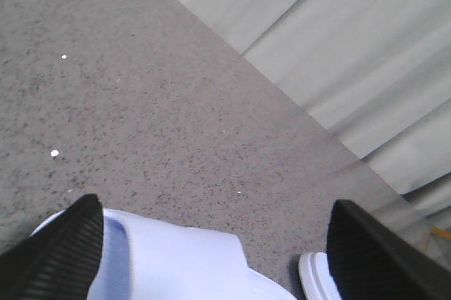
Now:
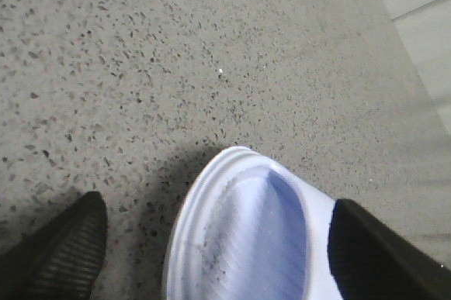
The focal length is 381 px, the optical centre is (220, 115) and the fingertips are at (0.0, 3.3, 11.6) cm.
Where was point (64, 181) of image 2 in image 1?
out of view
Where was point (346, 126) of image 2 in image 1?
[204, 156]
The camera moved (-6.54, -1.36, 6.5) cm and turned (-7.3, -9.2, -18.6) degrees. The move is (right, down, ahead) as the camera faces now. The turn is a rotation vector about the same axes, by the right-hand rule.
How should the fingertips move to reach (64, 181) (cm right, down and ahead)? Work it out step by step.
Match in image 1: out of view, so can't triangulate
Estimated depth ≈ 12.5 cm
Right of the camera = (x - centre x) × depth / focal length = (64 - 220) × 12.5 / 381 = -5.1 cm
Down from the camera = (y - centre y) × depth / focal length = (181 - 115) × 12.5 / 381 = 2.2 cm
Offset = (right, down, depth) - fingertips = (-5.1, 2.2, 12.5) - (0.0, 3.3, 11.6) = (-5.1, -1.1, 0.9) cm
Between the fingers? no
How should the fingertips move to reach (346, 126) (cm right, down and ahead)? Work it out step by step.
Match in image 1: (204, 156)
Lens distortion: small
Corrected for the turn = (204, 156) rotated by (7.3, 9.2, 18.6) degrees = (260, 111)
Disparity in x = 260 - 346 = -86 px
Pixels from centre = 260 - 220 = 40 px
Depth = (focal length × move right - pixels from centre × move ahead) / disparity = (381 × (-6.54) - 40 × 6.5) / (-86) = (-2491.74 - 260) / (-86) = -2751.74 / (-86) = 32.0 cm
Right of the camera = (x - centre x) × depth / focal length = (346 - 220) × 32.0 / 381 = 10.6 cm
Down from the camera = (y - centre y) × depth / focal length = (126 - 115) × 32.0 / 381 = 0.9 cm
Offset = (right, down, depth) - fingertips = (10.6, 0.9, 32.0) - (0.0, 3.3, 11.6) = (10.6, -2.4, 20.4) cm
Between the fingers? no
